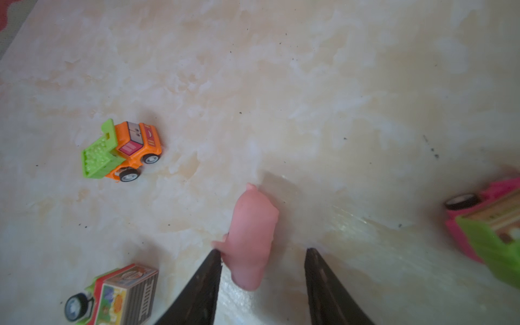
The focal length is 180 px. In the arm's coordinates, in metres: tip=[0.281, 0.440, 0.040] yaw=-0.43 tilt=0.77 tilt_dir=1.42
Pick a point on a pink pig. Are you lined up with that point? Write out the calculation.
Pink pig: at (250, 236)
Where the gripper would land if it went straight down: (260, 258)
Error right in the picture ~ -0.005 m
Error up in the picture ~ 0.010 m
Picture right, in the arm's axes = (cos(yaw), sin(yaw)) = (cos(-0.43), sin(-0.43)) = (0.909, -0.417)
Picture up, in the arm's axes = (-sin(yaw), cos(yaw)) = (0.417, 0.909)
Move = error right * picture right + error up * picture up = -0.005 * (0.909, -0.417) + 0.010 * (0.417, 0.909) = (0.000, 0.011) m
New position = tip + move = (0.281, 0.440) + (0.000, 0.011) = (0.281, 0.451) m
Length of the move = sqrt(0.000**2 + 0.011**2) = 0.011 m
Lined up (within 0.02 m)? 0.011 < 0.02, so yes
